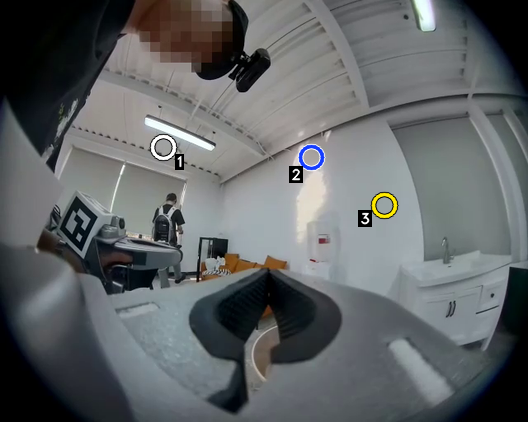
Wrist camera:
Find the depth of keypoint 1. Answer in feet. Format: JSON {"estimate_ft": 7}
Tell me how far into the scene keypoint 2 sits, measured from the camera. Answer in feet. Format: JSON {"estimate_ft": 6}
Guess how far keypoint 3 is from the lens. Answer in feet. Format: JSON {"estimate_ft": 4}
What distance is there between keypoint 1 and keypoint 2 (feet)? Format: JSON {"estimate_ft": 10}
